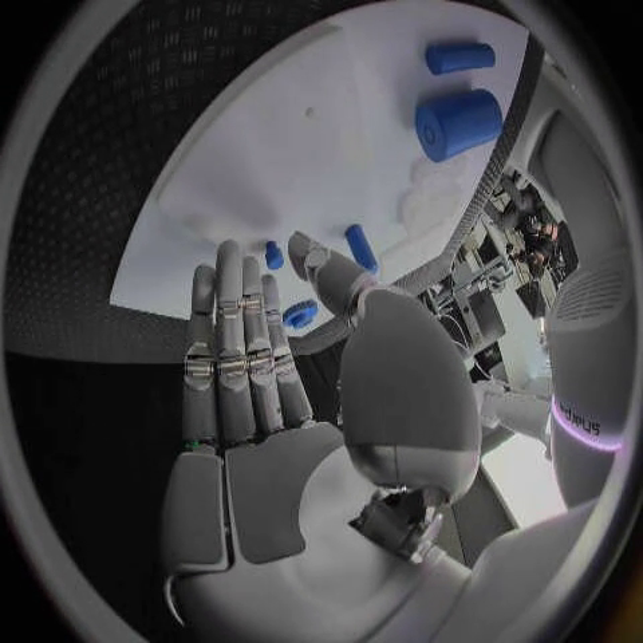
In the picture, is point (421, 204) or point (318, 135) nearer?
point (318, 135)

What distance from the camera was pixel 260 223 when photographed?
11.8 cm

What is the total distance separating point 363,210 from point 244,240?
0.350 ft

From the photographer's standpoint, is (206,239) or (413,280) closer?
(206,239)

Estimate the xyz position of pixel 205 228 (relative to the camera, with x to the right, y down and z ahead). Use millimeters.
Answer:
(-73, -48, 98)

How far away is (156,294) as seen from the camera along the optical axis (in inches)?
4.62

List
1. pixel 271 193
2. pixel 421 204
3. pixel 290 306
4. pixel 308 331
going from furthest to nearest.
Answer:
pixel 308 331
pixel 290 306
pixel 421 204
pixel 271 193

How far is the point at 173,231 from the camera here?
0.086m

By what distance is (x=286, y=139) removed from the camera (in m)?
0.076

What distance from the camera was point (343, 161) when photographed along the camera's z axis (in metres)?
0.101

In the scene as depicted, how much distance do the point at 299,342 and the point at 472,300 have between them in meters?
1.358

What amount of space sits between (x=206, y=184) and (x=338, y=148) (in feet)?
0.258

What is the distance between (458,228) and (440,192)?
18.6 cm

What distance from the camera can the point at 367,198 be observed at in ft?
0.457

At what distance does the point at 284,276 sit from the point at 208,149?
134 mm

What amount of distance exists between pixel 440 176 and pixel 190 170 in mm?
209

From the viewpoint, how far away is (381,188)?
0.133 m

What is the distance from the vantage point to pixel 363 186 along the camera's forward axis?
126mm

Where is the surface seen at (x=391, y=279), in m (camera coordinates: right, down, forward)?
(0.155, -0.069, 0.353)

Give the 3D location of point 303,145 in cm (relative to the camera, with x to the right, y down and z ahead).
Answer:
(-0.8, -7.9, 8.3)

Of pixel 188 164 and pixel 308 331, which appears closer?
pixel 188 164

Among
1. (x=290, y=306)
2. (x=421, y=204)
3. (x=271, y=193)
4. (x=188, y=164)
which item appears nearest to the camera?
(x=188, y=164)

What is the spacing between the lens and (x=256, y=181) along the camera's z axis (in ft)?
0.296
